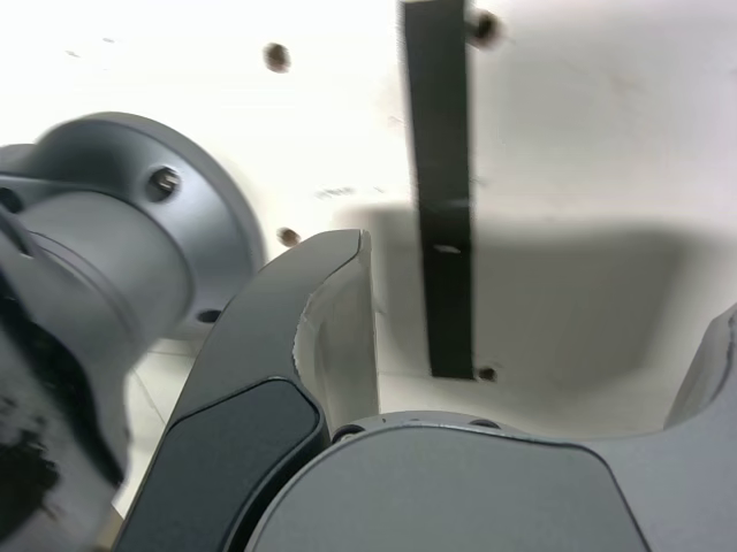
Measured in 3D, the distance from the point at (332, 94) to the point at (574, 221) is 9.1 cm.
The camera is separated from the point at (574, 337) by 17.7 cm.
From the lens, the point at (403, 83) is about 13.9 cm away.
